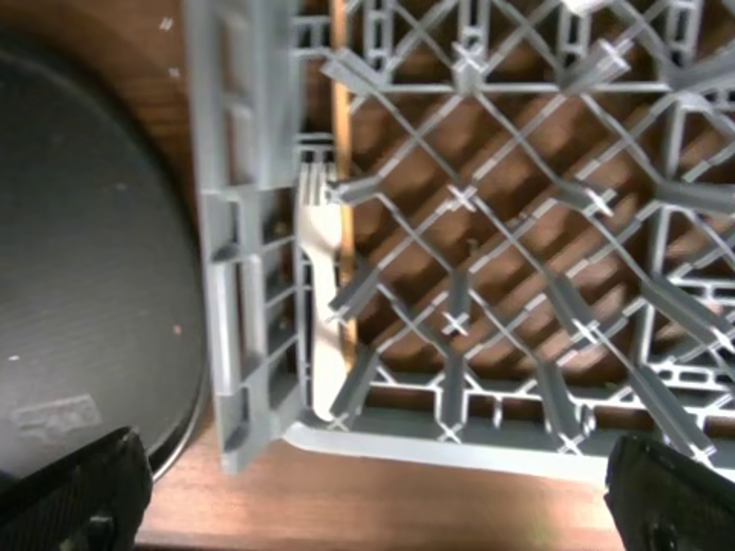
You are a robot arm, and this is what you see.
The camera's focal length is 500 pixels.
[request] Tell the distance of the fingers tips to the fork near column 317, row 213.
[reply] 205 mm.
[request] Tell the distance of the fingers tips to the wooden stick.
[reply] 212 mm.
